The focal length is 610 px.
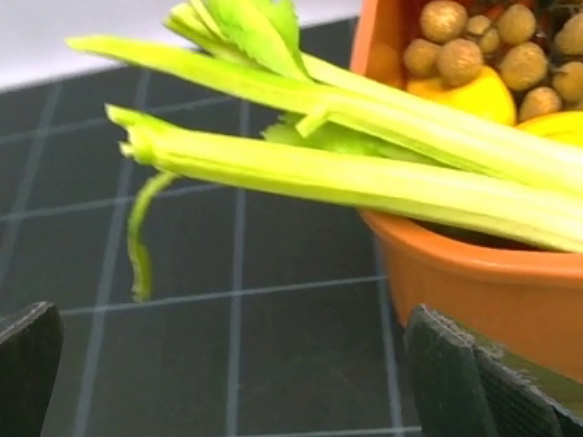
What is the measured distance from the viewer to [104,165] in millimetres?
553

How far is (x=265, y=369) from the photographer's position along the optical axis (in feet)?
1.318

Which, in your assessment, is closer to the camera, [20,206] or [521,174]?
[521,174]

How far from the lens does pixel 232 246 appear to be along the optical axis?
469 mm

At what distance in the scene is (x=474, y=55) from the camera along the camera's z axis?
1.238 feet

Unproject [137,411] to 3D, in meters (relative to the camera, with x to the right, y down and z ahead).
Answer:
(-0.104, 0.130, 0.399)

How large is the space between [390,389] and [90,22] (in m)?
0.477

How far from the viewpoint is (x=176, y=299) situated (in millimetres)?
449

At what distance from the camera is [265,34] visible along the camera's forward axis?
0.812 feet

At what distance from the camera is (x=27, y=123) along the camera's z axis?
0.615 m

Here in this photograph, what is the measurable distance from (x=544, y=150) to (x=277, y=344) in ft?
0.757

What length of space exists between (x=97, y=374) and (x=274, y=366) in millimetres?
130

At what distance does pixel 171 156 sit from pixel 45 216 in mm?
346

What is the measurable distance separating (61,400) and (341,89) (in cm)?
30.8

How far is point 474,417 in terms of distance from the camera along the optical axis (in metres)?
0.110

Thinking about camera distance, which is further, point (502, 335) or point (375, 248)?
point (375, 248)

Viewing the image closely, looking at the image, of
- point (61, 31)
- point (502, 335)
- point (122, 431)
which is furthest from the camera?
point (61, 31)

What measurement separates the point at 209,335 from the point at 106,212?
0.163 metres

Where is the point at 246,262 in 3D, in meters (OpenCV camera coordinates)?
(-0.034, 0.033, 0.457)

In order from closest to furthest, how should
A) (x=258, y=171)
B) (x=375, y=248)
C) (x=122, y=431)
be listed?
1. (x=258, y=171)
2. (x=122, y=431)
3. (x=375, y=248)

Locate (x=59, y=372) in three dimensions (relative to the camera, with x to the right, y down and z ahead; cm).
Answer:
(-17.0, 11.3, 42.8)

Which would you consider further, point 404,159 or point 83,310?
point 83,310

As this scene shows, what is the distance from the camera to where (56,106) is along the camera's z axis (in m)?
0.622
